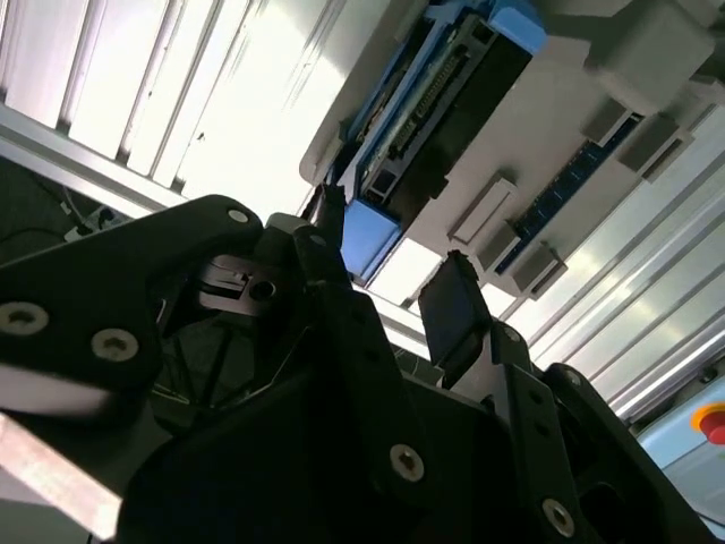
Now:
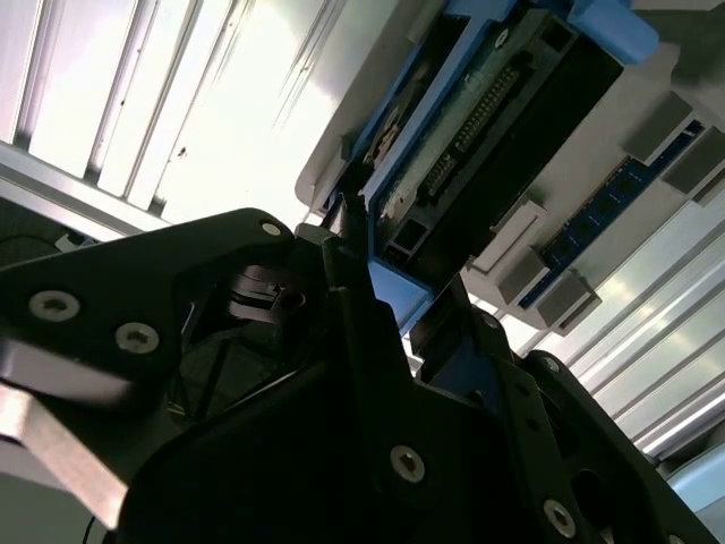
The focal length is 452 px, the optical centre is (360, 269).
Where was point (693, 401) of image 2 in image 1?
[658, 366]
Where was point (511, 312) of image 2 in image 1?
[489, 279]
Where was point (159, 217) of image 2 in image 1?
[179, 194]
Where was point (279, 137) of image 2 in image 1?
[285, 123]
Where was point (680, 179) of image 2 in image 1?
[631, 159]
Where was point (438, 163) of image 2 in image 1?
[404, 127]
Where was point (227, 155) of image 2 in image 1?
[240, 139]
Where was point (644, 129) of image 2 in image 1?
[599, 116]
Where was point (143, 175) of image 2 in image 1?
[166, 156]
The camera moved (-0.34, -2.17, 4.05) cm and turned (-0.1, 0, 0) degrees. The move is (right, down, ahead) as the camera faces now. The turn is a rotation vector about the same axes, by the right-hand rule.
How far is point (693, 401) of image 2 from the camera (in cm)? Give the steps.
In image 1: (658, 366)
Lens distortion: small
Corrected for the turn = (658, 366) rotated by (0.1, 0, 0) degrees = (658, 365)
Shift in y = 365 - 401 = -36 px
Pixels from centre = 365 - 269 = 96 px
Depth = (focal length * move down - pixels from centre * move ahead) / shift = (452 * (-2.17) - 96 * 4.05) / (-36) = (-980.84 - 388.8) / (-36) = -1369.64 / (-36) = 38.0 cm
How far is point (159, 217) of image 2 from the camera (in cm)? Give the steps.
In image 1: (179, 194)
Lens distortion: small
Corrected for the turn = (179, 194) rotated by (0.1, 0, 0) degrees = (179, 193)
Shift in y = 193 - 217 = -24 px
Pixels from centre = 193 - 269 = -76 px
Depth = (focal length * move down - pixels from centre * move ahead) / shift = (452 * (-2.17) - (-76) * 4.05) / (-24) = (-980.84 - (-307.8)) / (-24) = -673.04 / (-24) = 28.0 cm
